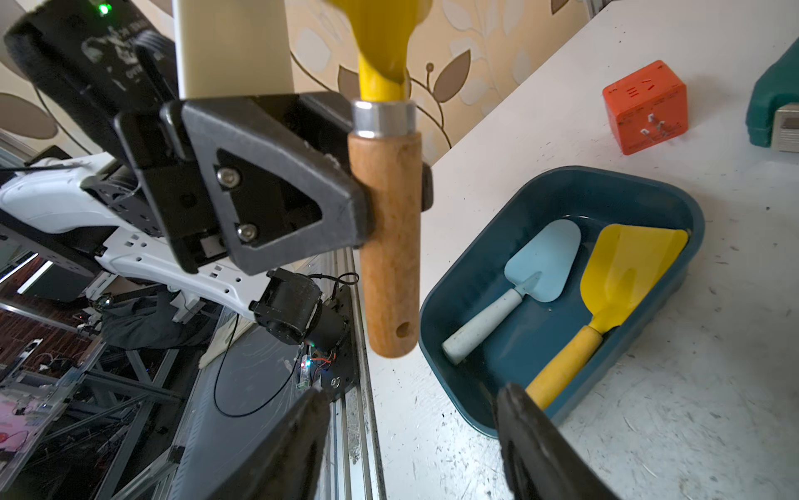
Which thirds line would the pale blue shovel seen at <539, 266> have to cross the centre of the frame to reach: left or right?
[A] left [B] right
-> [A]
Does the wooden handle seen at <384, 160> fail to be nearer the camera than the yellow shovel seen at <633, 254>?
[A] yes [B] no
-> [B]
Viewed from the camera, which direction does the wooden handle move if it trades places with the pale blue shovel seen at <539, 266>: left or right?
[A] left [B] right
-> [B]
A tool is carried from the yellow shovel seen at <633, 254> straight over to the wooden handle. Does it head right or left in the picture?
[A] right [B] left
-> [B]
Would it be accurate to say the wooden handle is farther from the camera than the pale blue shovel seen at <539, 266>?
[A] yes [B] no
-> [B]
